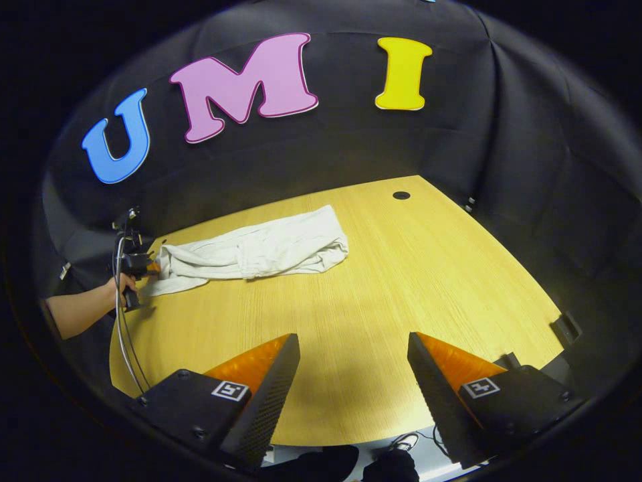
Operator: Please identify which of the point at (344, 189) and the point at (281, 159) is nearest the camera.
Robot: The point at (281, 159).
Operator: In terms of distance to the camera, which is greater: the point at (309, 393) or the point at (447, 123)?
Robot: The point at (447, 123).
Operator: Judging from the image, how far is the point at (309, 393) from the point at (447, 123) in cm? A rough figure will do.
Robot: 85 cm.
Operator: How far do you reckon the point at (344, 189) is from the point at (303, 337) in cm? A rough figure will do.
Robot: 56 cm.
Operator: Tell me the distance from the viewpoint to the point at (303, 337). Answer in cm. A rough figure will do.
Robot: 34 cm.
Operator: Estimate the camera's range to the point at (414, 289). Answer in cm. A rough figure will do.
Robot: 36 cm.
